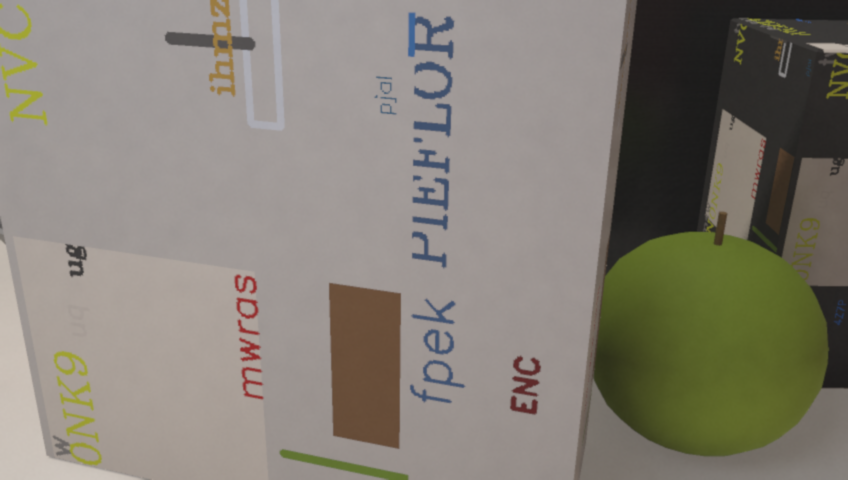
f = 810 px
- the depth at the point at [431, 245] in millimetres?
- Approximately 187mm
- I need to know if the point at [395, 11] is closer than 200mm to the camera. (Y/N)
- Y
- Find the depth of the point at [125, 179]. Answer in millimetres.
- Approximately 205mm
- Please report the distance between the lens and the point at [235, 464]. Answer in millimetres.
- Approximately 230mm
- Quick one: the point at [632, 110] nearer the lens than the point at [105, 232]? (Y/N)
- N
- the camera and the point at [399, 155] less than 420mm apart? (Y/N)
- Y
- How long would a straight line from the point at [431, 245] to the point at [399, 155] be in millimetres?
- Approximately 22mm
